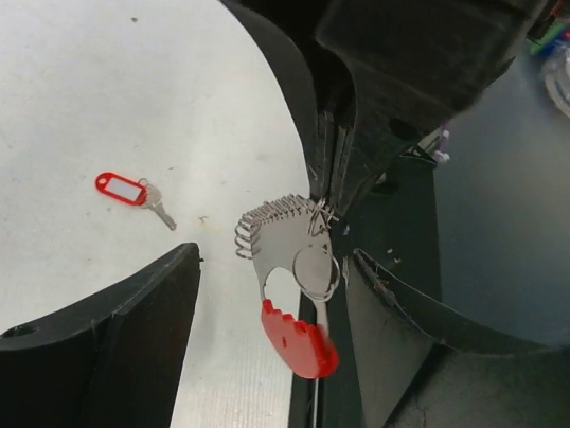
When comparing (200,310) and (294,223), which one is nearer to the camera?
(294,223)

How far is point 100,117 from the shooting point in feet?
1.354

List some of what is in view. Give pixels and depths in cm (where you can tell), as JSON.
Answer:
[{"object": "keyring", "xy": [286, 261]}, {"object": "key", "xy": [128, 189], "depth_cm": 38.9}]

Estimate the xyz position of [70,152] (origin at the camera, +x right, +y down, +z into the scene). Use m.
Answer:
(-0.202, -0.058, 0.389)

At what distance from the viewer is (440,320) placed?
0.278 feet

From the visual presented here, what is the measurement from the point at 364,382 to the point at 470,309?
401 millimetres

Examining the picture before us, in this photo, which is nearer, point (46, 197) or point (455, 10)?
point (455, 10)

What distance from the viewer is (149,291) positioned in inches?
3.88

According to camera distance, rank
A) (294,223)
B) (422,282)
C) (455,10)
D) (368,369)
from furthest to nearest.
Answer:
(422,282)
(294,223)
(368,369)
(455,10)

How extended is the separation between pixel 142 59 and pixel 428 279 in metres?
0.398

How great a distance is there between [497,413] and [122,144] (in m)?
0.415

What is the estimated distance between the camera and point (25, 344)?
0.198ft

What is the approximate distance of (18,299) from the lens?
1.079 ft

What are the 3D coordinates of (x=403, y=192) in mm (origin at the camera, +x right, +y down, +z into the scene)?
(141, -26, 497)

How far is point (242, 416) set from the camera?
0.347m

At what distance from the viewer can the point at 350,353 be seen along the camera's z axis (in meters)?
0.400

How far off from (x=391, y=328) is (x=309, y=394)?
1.053 ft

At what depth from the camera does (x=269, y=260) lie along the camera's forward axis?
192mm
